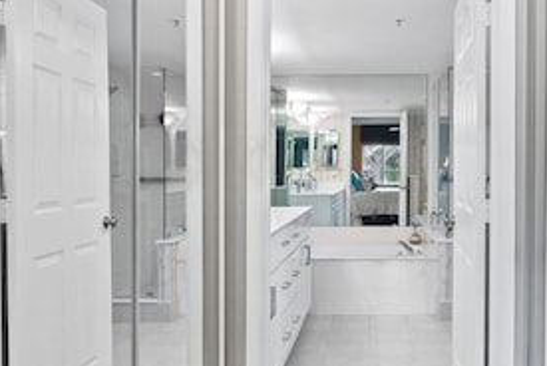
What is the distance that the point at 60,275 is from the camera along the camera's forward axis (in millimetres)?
1219

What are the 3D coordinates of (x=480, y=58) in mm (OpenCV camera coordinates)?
(798, -481, 2531)

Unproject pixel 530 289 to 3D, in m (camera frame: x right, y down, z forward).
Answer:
(0.93, 0.39, 2.34)

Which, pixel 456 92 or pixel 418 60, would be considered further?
pixel 418 60

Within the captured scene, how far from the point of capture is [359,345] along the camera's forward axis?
4649 millimetres

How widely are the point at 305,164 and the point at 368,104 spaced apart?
3.70ft

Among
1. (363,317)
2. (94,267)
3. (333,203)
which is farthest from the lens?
(333,203)

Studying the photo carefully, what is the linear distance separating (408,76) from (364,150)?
183cm

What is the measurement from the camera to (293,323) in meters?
4.36

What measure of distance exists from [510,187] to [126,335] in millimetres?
1430

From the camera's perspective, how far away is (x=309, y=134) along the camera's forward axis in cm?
888

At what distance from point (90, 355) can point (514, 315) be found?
158cm

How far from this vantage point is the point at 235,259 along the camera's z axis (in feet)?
8.29

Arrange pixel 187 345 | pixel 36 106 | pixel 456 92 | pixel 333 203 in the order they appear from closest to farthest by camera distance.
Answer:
pixel 36 106
pixel 187 345
pixel 456 92
pixel 333 203

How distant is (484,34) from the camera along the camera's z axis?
8.23ft

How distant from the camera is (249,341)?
2.50 metres

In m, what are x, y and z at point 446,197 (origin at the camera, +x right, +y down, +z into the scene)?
(1.87, 0.16, 7.11)

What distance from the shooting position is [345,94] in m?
8.18

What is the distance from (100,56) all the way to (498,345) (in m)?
1.72

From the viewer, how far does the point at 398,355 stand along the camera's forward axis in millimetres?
4360

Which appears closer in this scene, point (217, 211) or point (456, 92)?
point (217, 211)

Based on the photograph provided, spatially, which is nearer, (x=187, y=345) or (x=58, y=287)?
(x=58, y=287)

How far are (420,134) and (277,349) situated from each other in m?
5.44
